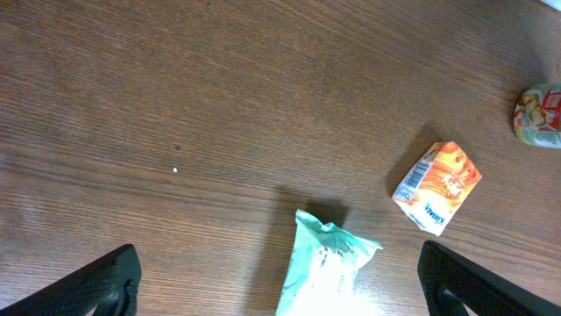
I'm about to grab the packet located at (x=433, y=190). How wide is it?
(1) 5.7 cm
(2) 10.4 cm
1
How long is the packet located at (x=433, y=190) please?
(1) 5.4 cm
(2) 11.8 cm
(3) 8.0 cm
3
